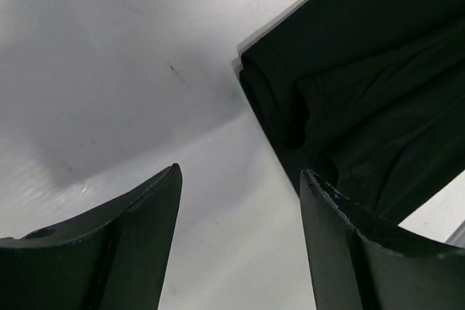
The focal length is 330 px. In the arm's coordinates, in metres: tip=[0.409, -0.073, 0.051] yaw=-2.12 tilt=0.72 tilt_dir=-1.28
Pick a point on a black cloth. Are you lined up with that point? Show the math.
Black cloth: at (386, 84)
Going straight down, the gripper lands at: (207, 146)
Gap right in the picture ~ 0.134 m
Gap up in the picture ~ 0.022 m
Picture right, in the arm's axes = (cos(yaw), sin(yaw)) = (cos(-2.12), sin(-2.12)) = (-0.522, -0.853)
Picture up, in the arm's axes = (-sin(yaw), cos(yaw)) = (0.853, -0.522)
Move = gap right * picture right + gap up * picture up = 0.134 * (-0.522, -0.853) + 0.022 * (0.853, -0.522) = (-0.051, -0.126) m
New position = tip + move = (0.409, -0.073) + (-0.051, -0.126) = (0.358, -0.199) m
Length of the move = sqrt((-0.051)**2 + (-0.126)**2) = 0.136 m
Lined up (within 0.02 m)? 0.136 >= 0.02, so no
